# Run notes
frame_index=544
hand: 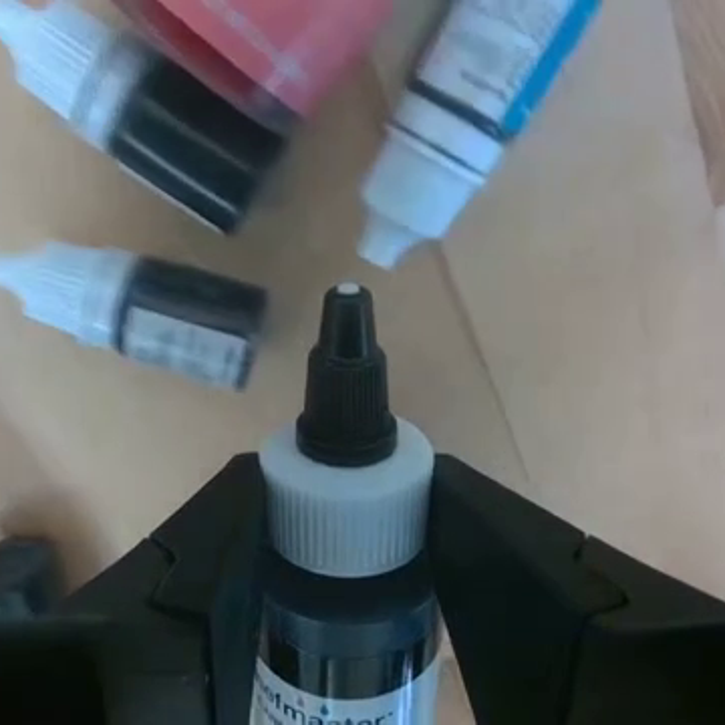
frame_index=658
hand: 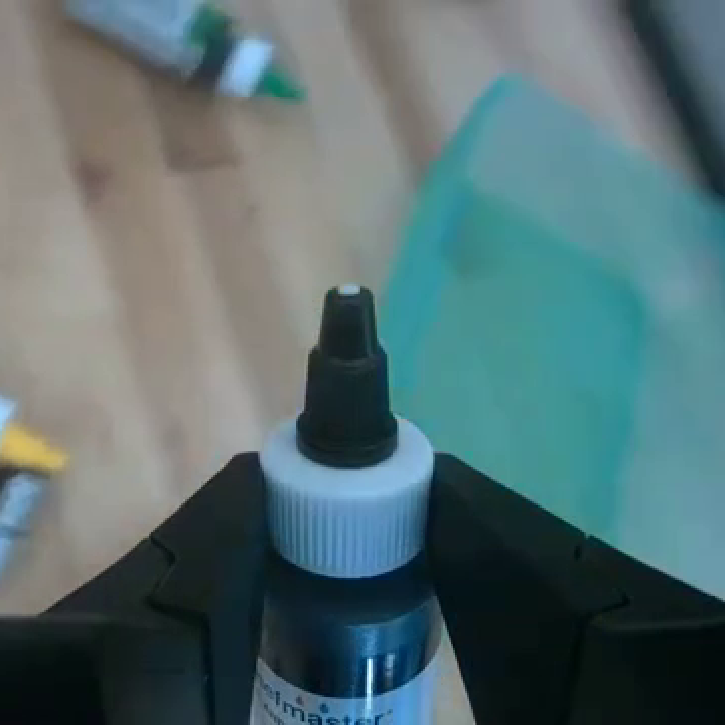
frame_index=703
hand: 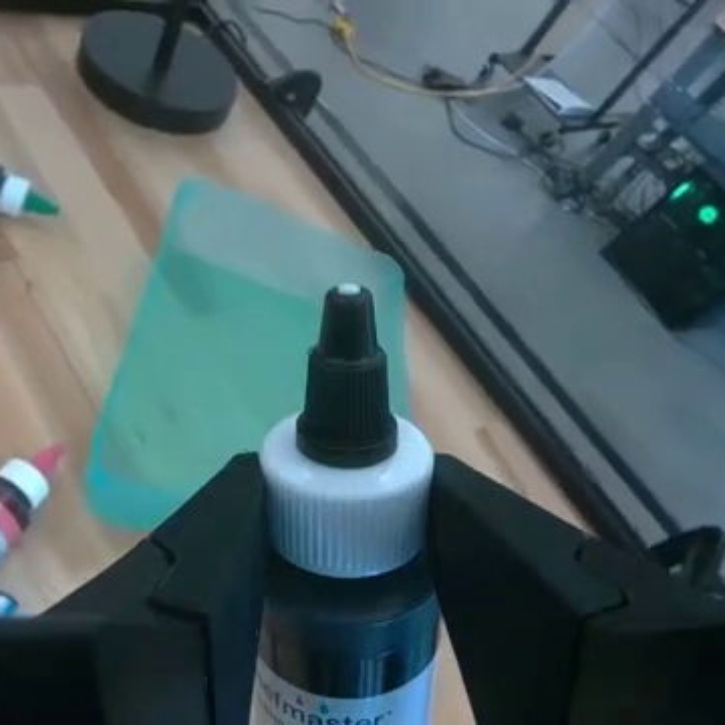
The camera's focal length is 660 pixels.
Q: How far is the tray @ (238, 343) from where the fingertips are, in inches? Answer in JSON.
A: {"result_in": 15.4}
